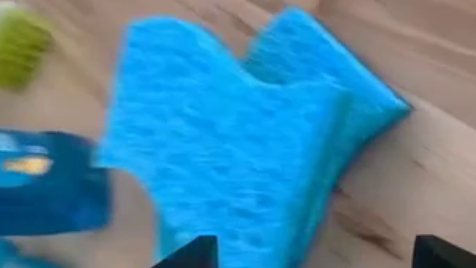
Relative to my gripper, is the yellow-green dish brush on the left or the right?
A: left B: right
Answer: A
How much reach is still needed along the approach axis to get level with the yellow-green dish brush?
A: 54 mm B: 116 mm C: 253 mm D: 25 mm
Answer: C
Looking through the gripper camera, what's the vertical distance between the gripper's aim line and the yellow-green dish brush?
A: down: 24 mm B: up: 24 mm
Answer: B
